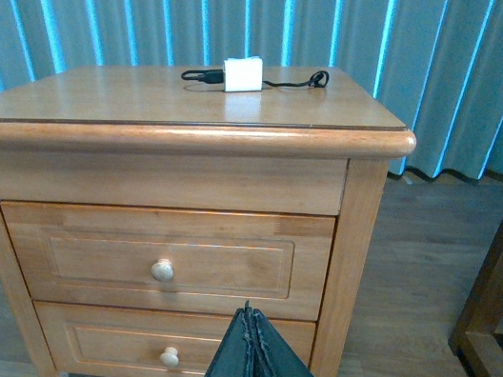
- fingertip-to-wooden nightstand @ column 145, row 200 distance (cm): 32.0
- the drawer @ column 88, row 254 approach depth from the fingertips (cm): 30.3
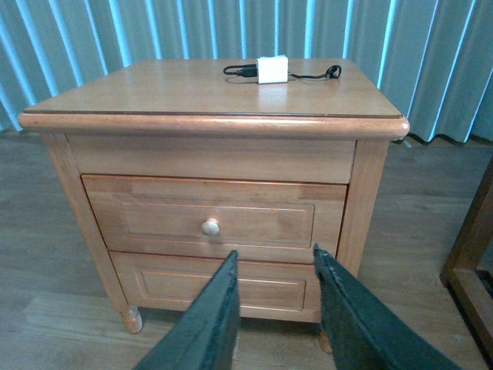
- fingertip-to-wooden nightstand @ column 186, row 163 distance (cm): 32.5
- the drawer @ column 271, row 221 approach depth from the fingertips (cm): 28.2
